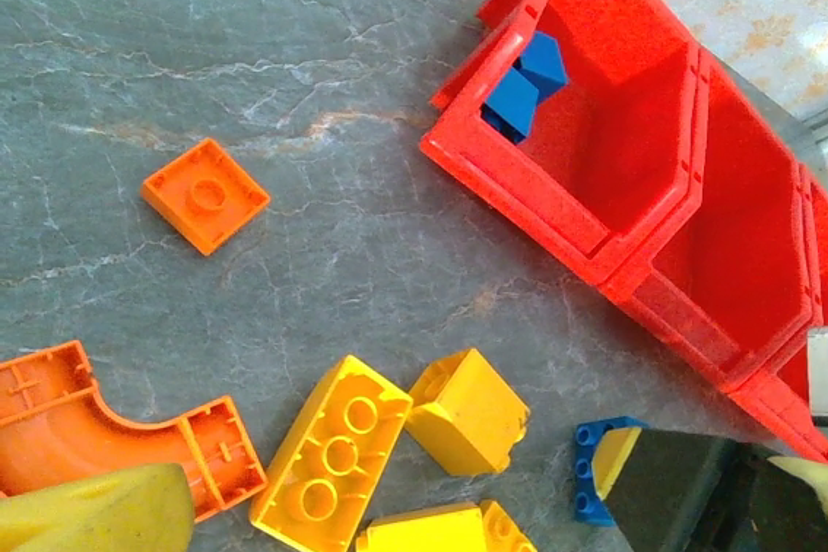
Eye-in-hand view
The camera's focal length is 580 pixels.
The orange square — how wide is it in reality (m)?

0.032 metres

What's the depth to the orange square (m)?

0.209 metres

